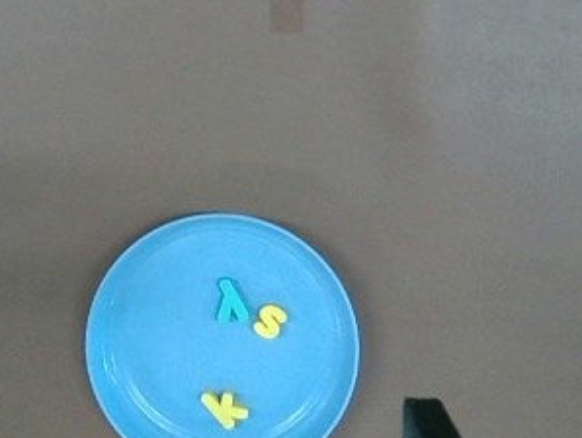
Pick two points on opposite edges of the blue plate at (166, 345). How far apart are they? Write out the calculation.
Physical size ≈ 19.7 cm
Opposite edges: (86, 348), (358, 348)
Size in the image = 358 - 86 = 272 px
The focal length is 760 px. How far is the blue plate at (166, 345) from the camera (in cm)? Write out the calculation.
Distance = focal length * physical size / size in the image = 760 * 19.7 / 272 = 55.0 cm
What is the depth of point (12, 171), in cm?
56.9
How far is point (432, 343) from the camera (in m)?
0.559
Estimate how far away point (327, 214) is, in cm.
55.7
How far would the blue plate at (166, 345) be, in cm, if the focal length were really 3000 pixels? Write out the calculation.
Distance = focal length * physical size / size in the image = 3000 * 19.7 / 272 = 217.3 cm
